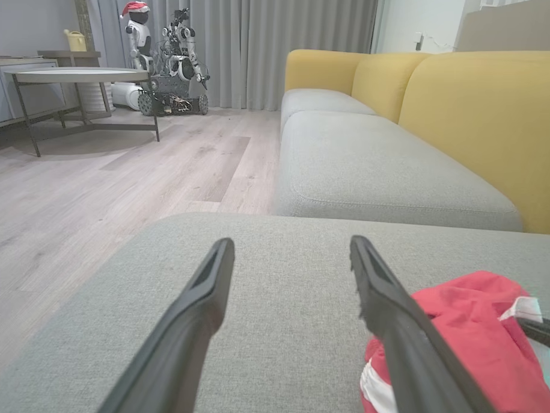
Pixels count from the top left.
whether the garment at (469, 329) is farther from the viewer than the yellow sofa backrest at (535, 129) No.
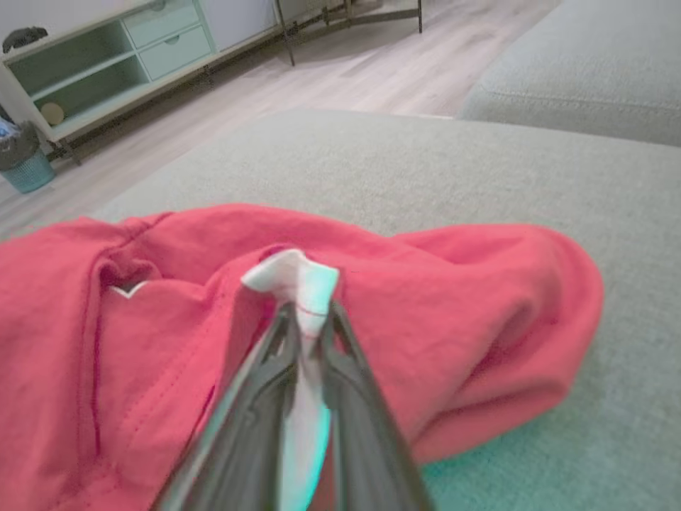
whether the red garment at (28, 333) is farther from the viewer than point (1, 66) No.
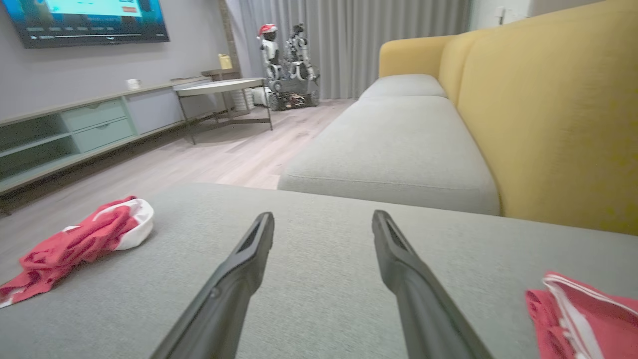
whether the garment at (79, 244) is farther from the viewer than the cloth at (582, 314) Yes.
